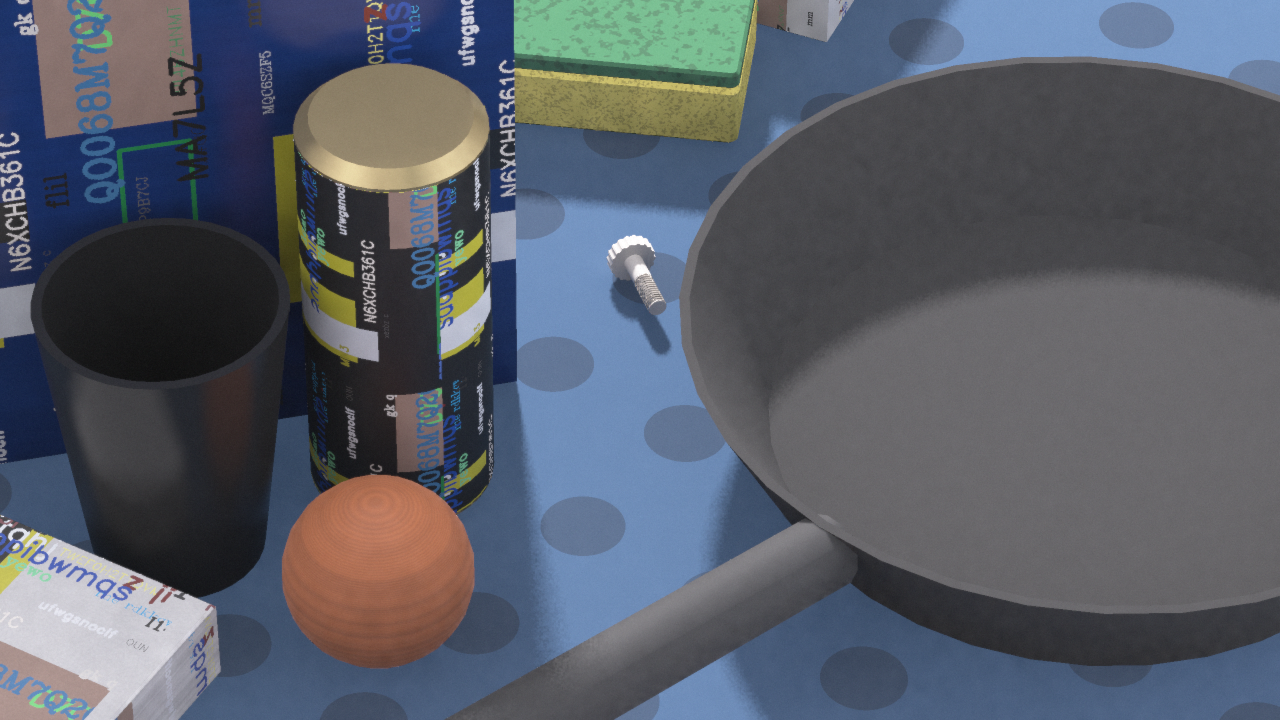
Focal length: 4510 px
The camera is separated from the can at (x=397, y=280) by 4.0 feet.
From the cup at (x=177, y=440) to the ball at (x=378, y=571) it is 0.2 feet.
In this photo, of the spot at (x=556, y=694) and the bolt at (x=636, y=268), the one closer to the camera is the spot at (x=556, y=694).
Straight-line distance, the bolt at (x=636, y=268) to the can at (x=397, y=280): 0.5 feet.
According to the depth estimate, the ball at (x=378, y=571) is 4.0 feet from the camera.
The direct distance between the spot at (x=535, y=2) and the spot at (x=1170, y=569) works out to 1.0 feet.
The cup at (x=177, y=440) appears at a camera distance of 4.0 feet.
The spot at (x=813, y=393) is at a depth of 4.4 feet.
